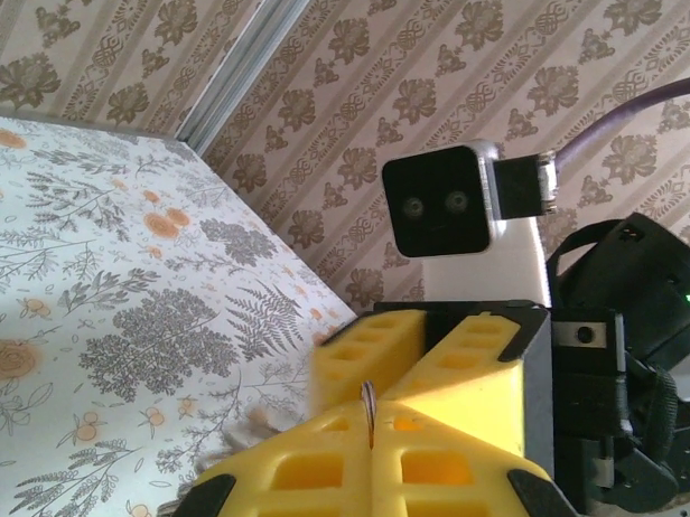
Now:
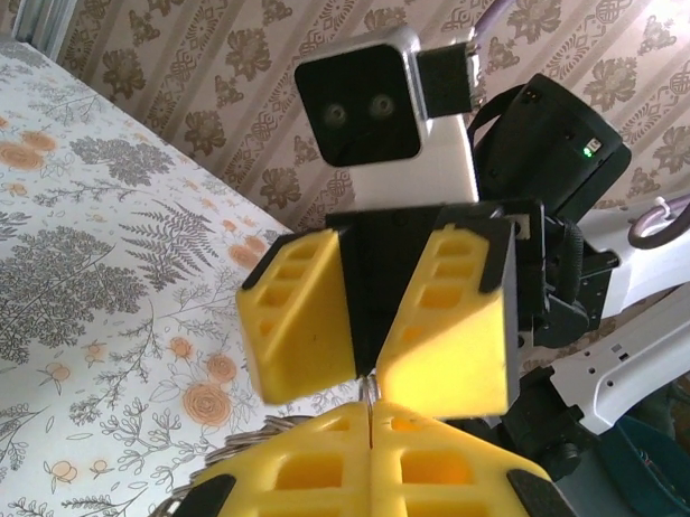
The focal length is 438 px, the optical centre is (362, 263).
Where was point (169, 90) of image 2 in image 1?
[284, 189]
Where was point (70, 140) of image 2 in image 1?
[200, 219]
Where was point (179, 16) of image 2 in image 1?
[307, 133]
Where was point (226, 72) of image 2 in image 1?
[336, 180]
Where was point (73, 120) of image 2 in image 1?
[205, 204]
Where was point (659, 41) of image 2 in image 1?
out of view
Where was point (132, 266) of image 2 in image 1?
[230, 334]
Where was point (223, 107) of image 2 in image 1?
[327, 209]
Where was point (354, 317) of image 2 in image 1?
hidden
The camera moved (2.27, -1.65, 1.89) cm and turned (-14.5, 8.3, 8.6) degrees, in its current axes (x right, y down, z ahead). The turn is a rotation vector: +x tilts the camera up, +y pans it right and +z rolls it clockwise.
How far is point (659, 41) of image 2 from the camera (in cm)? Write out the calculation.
Match in image 1: out of view, so can't triangulate
Depth by eye ≈ 55.6 cm
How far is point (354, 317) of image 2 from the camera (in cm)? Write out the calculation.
Match in image 1: hidden, so can't triangulate
Depth by eye ≈ 16.7 cm
